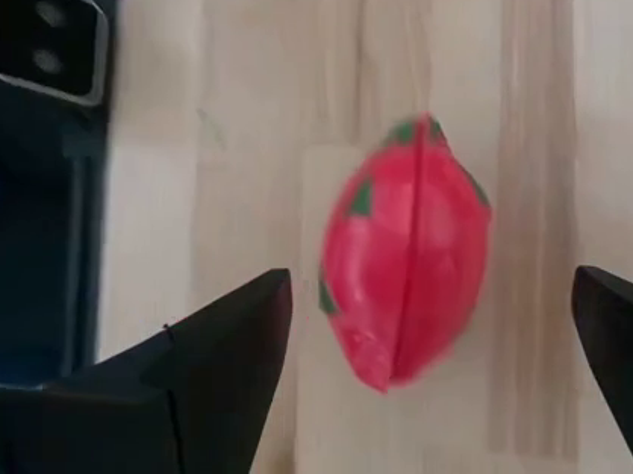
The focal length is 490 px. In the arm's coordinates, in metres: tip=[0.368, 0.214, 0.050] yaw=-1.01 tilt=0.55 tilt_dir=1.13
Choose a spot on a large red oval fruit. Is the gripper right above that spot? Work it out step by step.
Large red oval fruit: at (403, 256)
Spot straight below the gripper: (441, 283)
Offset right in the image ≈ -0.008 m
Offset up in the image ≈ 0.006 m
Image right, in the arm's axes = (cos(yaw), sin(yaw)) = (cos(-1.01), sin(-1.01)) = (0.532, -0.847)
Image up, in the arm's axes = (-sin(yaw), cos(yaw)) = (0.847, 0.532)
Move = offset right × image right + offset up × image up = -0.008 × (0.532, -0.847) + 0.006 × (0.847, 0.532) = (0.001, 0.010) m
Target = tip + move = (0.368, 0.214) + (0.001, 0.010) = (0.369, 0.224) m
Length of the move = √(0.001² + 0.010²) = 0.010 m
Lined up (within 0.02 m)? 0.010 < 0.02, so yes
